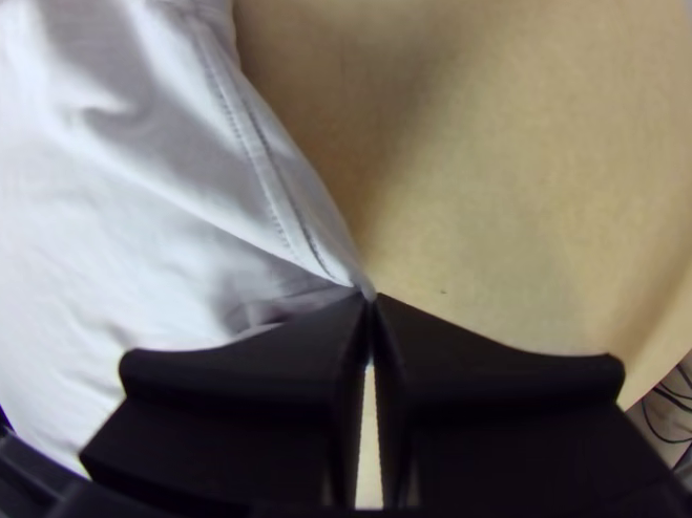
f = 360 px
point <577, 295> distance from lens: 0.208 m
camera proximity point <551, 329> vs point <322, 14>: point <322, 14>
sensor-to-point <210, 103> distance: 0.132 m
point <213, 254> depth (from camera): 0.163 m
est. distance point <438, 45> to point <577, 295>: 0.182 m
